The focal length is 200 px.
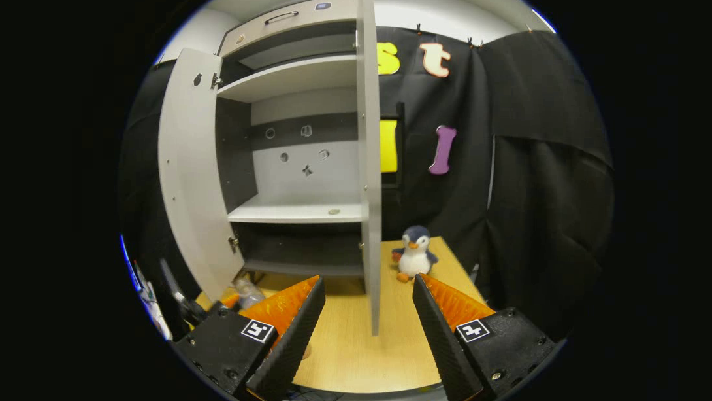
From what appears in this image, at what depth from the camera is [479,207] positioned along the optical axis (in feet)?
3.566

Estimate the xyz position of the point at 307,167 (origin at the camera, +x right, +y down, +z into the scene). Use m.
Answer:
(-0.187, -0.143, 0.735)

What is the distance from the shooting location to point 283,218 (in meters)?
0.547

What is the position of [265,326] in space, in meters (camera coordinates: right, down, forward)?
(-0.045, 0.067, 0.067)

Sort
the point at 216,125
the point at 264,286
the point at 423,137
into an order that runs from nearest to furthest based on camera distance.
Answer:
the point at 216,125, the point at 264,286, the point at 423,137

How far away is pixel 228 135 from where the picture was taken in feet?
1.743

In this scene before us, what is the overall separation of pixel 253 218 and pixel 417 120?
899mm

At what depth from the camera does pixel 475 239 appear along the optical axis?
1.172m

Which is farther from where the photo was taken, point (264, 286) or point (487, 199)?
point (487, 199)

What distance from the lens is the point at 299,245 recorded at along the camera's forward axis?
0.703 meters

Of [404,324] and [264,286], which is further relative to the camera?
[264,286]

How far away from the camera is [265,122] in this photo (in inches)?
25.81

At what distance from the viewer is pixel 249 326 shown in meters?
0.063

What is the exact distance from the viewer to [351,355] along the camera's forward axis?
1.157 feet

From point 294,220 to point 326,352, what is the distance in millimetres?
445

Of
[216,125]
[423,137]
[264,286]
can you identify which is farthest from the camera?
[423,137]

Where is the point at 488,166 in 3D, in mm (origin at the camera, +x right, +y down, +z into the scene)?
(804, -251, 980)

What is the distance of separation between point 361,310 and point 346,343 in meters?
0.152

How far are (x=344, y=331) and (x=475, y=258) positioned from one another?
4.043 ft

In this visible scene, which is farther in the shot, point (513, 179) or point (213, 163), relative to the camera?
point (513, 179)

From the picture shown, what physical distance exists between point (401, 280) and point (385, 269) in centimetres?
10.4

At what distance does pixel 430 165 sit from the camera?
1006mm

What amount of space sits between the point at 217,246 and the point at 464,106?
1.360 m
